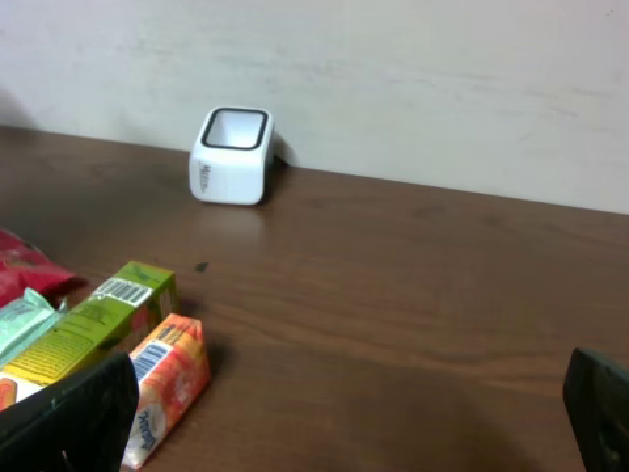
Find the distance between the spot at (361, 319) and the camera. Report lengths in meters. 0.354m
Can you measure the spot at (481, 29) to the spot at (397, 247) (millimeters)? 278mm
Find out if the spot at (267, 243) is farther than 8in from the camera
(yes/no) yes
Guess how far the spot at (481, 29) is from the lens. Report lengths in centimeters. 48.4cm
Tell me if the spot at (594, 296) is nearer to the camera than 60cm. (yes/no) yes
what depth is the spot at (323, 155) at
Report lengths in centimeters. 61.2cm
